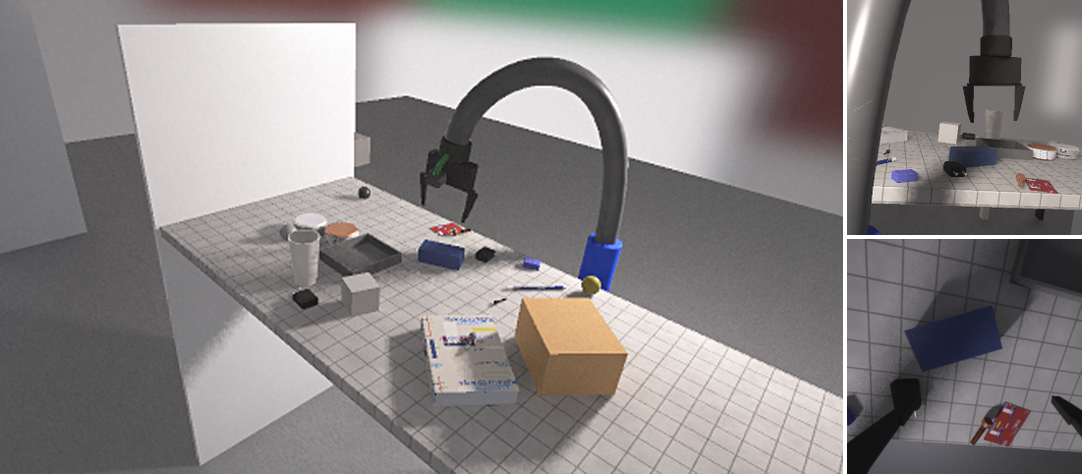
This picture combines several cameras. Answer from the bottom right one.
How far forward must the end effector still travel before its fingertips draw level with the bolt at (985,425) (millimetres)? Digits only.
94
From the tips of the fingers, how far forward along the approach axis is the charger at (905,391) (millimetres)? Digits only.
78
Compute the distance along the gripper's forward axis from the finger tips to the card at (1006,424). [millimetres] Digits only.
115
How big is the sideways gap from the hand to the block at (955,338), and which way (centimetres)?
left 3.4
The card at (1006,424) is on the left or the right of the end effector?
right
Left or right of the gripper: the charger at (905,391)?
left
